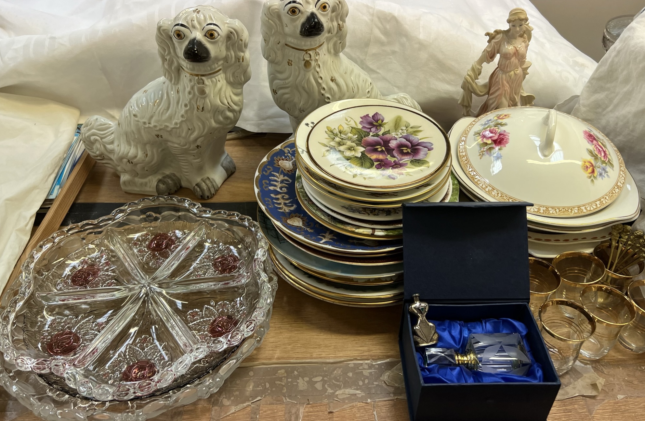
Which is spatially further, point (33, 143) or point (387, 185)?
point (33, 143)

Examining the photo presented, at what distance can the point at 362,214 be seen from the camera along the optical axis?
0.64 m

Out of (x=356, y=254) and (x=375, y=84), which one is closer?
(x=356, y=254)

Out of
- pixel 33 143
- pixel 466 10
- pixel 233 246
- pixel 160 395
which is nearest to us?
pixel 160 395

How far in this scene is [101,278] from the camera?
740 mm

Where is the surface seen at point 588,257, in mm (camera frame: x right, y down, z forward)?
(425, 75, 705)

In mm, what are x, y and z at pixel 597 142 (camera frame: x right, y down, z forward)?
(457, -113, 734)

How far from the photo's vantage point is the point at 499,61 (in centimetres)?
83

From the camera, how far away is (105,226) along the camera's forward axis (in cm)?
79

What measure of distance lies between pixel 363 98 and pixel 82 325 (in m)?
0.59

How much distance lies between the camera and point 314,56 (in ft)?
2.55

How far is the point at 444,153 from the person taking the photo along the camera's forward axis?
676 mm

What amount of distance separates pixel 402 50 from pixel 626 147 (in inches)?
20.1

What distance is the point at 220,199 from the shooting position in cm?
92

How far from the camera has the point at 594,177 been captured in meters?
0.69

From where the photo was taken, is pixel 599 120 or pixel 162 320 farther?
pixel 599 120

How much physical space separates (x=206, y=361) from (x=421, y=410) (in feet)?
0.92

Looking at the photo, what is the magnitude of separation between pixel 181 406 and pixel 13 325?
0.84 ft

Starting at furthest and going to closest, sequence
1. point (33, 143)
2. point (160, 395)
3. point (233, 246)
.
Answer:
point (33, 143) > point (233, 246) > point (160, 395)

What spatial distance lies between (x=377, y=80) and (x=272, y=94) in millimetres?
329

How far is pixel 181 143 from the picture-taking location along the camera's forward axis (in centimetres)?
80

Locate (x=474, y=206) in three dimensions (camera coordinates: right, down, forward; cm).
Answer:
(21, -1, 61)

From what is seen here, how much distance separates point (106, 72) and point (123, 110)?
28cm
